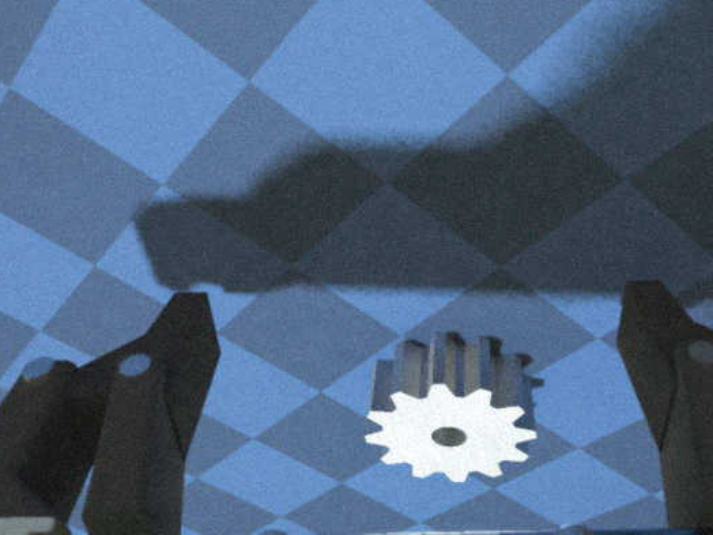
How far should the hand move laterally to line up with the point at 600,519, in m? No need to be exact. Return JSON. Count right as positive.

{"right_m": 0.05}

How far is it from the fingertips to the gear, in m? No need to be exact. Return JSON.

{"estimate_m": 0.02}

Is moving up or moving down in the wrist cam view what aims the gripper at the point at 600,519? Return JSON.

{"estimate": "down"}

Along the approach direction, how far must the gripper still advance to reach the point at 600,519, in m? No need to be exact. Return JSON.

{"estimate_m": 0.02}

